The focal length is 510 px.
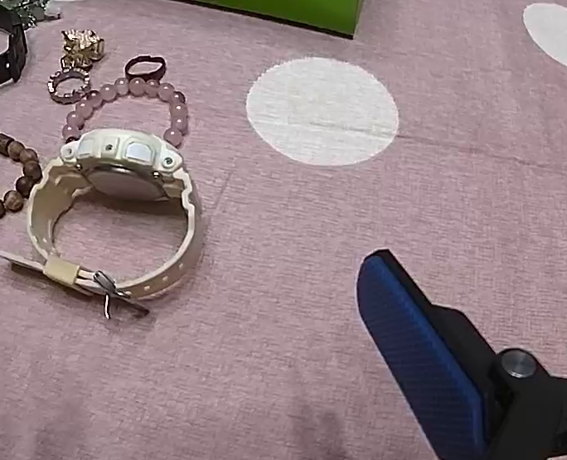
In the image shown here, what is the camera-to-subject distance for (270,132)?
22.8cm

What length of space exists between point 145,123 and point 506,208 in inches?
6.73

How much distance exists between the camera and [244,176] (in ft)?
0.71

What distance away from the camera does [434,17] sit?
0.28 metres

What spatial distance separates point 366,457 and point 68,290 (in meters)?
0.13

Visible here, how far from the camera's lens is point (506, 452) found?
66 mm

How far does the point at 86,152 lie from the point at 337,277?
0.10 meters

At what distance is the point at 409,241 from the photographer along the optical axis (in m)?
0.20

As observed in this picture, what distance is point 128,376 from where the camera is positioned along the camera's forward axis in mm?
169

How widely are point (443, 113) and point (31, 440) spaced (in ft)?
0.74

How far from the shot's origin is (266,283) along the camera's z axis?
0.19 metres

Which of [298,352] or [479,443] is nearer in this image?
[479,443]

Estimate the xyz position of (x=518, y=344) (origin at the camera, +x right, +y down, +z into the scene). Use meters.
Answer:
(0.095, 0.049, 0.185)

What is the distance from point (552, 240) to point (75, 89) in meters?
0.24

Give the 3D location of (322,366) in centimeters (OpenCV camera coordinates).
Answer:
(1.5, 4.9, 17.8)

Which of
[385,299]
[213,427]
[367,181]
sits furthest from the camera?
[367,181]

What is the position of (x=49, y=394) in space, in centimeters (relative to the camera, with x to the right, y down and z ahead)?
(-7.8, 6.2, 16.2)

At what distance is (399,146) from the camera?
229 millimetres

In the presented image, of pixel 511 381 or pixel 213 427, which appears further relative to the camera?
pixel 213 427

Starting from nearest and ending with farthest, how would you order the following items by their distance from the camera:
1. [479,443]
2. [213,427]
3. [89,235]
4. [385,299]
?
[479,443]
[385,299]
[213,427]
[89,235]

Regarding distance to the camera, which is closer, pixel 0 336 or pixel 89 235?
pixel 0 336

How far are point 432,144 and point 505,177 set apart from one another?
0.129 ft

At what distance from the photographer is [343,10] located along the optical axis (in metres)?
0.25
